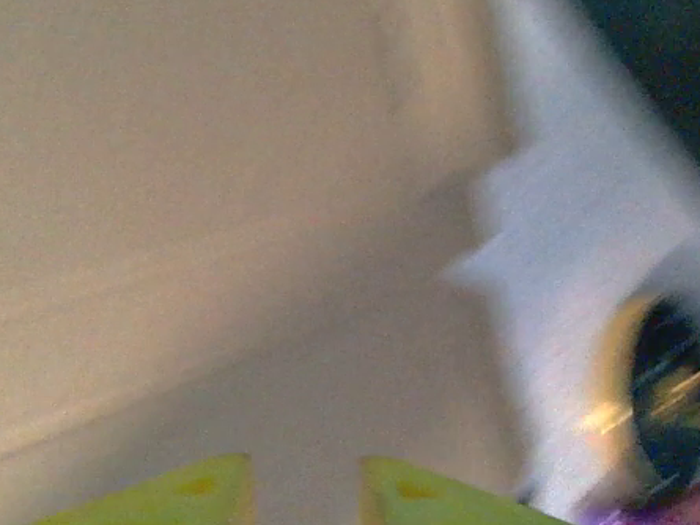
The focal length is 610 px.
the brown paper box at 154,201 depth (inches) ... 10.9
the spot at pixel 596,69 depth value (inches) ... 19.1
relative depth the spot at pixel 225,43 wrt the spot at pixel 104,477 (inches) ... 1.8
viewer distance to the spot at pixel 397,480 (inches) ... 3.2
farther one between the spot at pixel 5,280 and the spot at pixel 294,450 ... spot at pixel 294,450
